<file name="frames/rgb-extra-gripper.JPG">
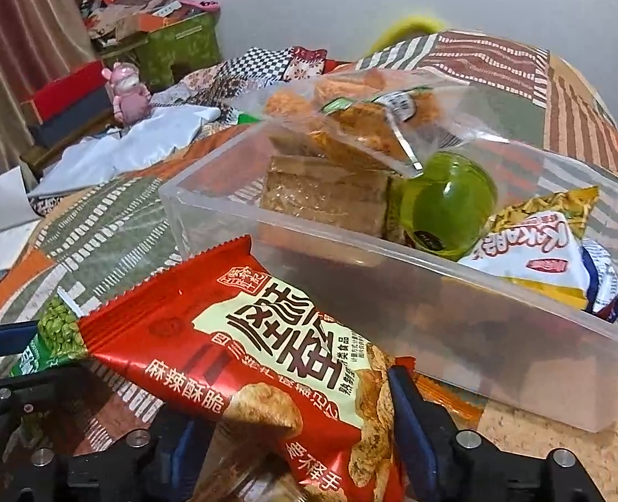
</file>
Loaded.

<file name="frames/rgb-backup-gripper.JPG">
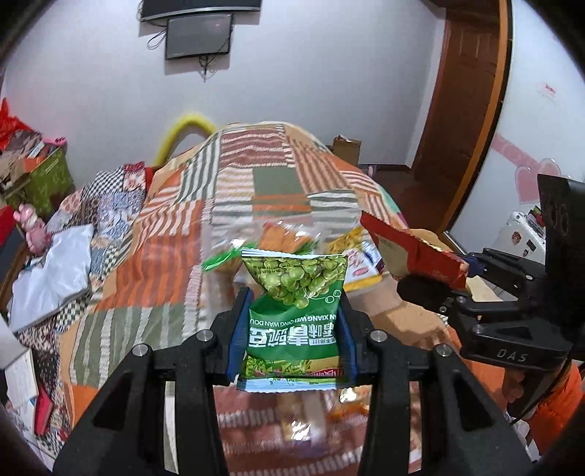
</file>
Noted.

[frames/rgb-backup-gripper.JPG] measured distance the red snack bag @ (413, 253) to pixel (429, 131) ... 2.378 metres
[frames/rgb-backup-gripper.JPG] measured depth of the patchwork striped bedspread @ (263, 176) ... 0.518 metres
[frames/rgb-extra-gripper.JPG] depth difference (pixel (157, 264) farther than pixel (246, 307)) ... 0.132 metres
